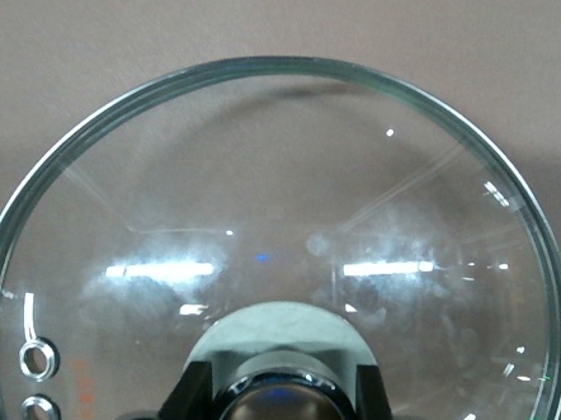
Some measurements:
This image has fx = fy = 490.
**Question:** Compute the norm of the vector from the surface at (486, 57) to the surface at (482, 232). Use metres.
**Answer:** Around 0.082 metres.

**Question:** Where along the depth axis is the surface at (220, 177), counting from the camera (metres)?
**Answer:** Around 0.244 metres.

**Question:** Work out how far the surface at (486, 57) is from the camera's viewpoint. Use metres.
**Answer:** Around 0.224 metres.

